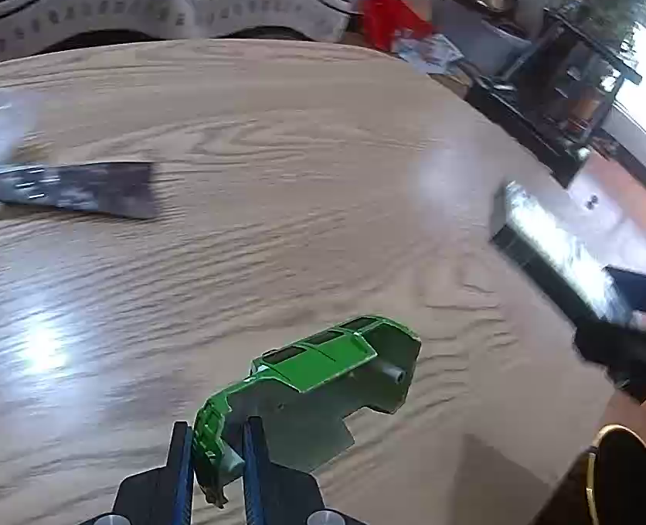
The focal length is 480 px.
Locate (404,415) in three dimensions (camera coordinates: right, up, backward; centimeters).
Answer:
(4.6, -7.9, -24.1)

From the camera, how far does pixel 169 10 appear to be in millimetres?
749

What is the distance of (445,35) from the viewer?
2420mm

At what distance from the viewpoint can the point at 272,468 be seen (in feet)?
0.296

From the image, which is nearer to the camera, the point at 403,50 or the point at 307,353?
the point at 307,353

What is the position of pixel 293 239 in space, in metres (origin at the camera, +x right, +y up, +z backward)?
(-0.019, 0.015, -0.302)

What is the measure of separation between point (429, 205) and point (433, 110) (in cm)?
22.4

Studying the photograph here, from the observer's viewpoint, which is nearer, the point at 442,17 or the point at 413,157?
the point at 413,157

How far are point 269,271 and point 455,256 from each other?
0.519 ft

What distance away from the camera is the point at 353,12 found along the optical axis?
2.099 metres

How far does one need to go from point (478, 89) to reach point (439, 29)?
4.060 ft

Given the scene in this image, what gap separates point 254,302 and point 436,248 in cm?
16.1

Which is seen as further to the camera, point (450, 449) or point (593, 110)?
point (593, 110)

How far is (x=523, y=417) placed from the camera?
0.902ft

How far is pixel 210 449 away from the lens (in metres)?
0.104

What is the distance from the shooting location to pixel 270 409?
4.52 inches

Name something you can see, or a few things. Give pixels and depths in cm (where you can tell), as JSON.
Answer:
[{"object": "dark foil wrapper", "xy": [79, 190], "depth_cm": 26.1}, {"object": "round wooden table", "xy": [286, 186], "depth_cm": 33.7}, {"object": "round stool", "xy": [626, 488]}, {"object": "green plastic toy car shell", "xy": [317, 376], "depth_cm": 12.2}]

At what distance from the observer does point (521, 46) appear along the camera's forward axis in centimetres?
214.9
